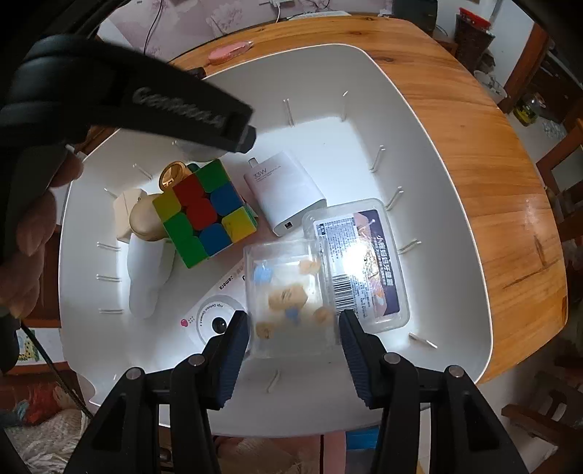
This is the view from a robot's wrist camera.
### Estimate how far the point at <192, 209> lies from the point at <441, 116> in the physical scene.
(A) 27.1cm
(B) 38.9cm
A

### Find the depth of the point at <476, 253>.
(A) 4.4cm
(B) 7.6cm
B

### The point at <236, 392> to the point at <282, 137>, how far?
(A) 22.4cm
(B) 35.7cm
A

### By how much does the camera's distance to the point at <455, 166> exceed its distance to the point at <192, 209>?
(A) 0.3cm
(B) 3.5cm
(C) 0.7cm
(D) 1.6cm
B

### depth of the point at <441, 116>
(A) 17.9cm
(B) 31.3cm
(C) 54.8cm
A

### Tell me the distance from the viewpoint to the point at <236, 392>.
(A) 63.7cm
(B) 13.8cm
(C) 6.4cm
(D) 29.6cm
B

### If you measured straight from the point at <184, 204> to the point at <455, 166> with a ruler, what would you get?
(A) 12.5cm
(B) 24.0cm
B

